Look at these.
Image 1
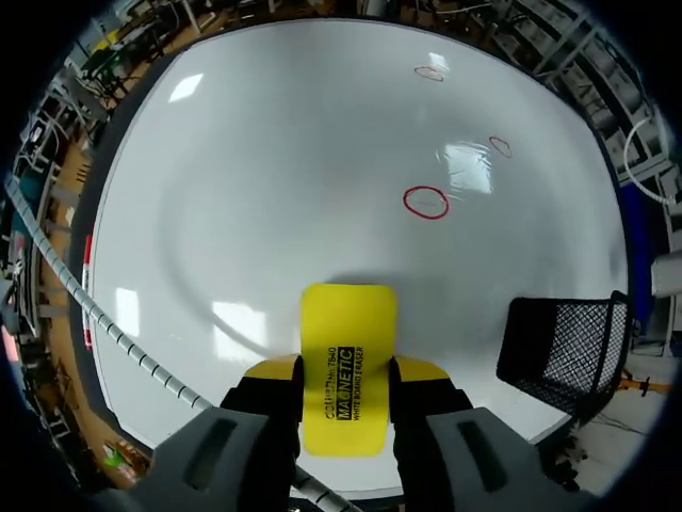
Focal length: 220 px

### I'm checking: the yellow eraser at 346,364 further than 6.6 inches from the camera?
no

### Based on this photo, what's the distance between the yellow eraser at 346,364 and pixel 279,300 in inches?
2.5

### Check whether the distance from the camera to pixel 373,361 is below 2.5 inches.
no

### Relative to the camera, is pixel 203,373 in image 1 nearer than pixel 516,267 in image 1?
yes

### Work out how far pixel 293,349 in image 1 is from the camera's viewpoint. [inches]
5.3

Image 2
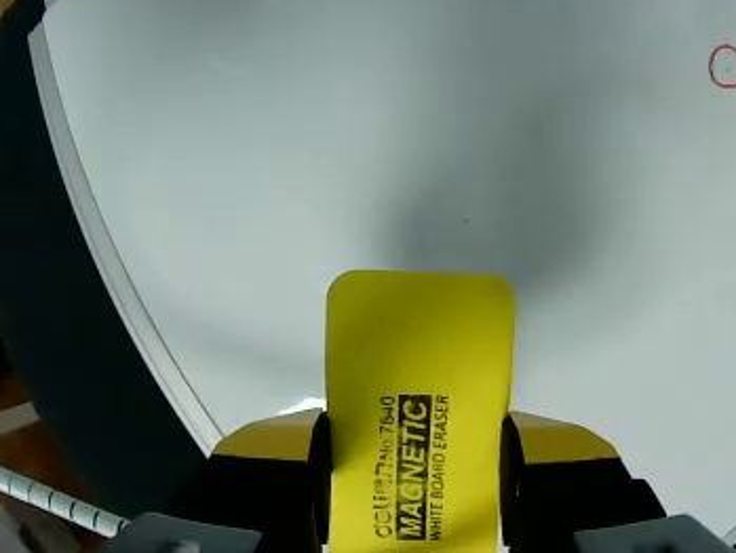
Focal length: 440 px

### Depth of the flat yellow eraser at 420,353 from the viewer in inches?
4.1

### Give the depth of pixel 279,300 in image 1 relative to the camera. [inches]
5.5

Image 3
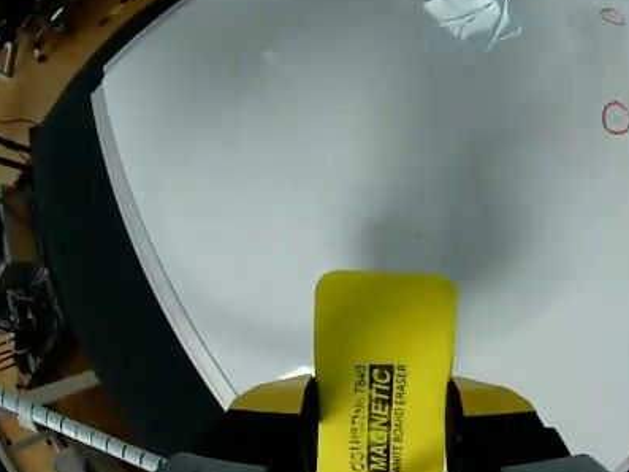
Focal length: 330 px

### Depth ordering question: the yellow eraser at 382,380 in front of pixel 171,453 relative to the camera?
yes

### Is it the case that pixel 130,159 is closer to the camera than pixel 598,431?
no

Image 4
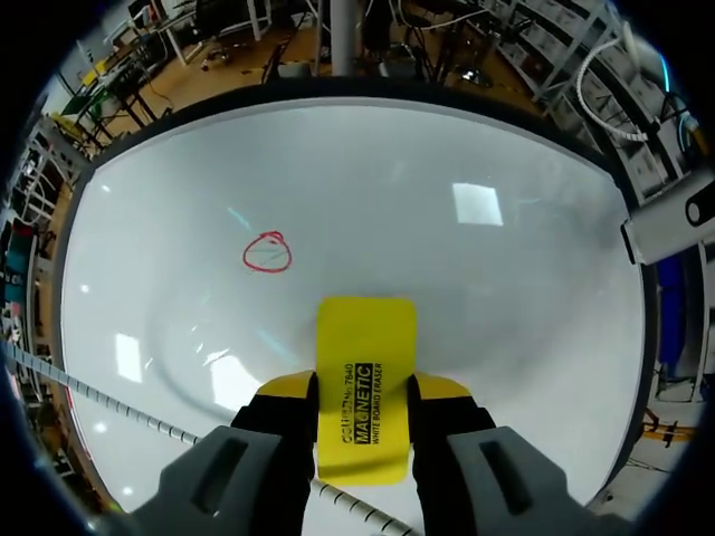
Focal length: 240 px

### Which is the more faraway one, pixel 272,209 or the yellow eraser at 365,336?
pixel 272,209

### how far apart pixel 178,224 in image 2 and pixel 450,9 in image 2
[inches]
6.8

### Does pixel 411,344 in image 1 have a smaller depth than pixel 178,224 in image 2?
yes

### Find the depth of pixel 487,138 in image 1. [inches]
6.5

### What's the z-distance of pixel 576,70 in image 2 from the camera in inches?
7.1

